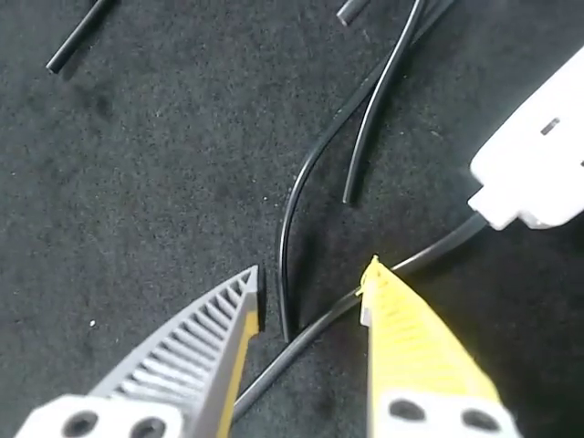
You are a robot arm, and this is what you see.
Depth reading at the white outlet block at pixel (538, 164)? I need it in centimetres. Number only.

10.3

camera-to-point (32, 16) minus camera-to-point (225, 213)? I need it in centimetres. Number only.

4.1

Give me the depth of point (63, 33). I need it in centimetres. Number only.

19.4

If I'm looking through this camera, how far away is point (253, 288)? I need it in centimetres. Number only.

11.4

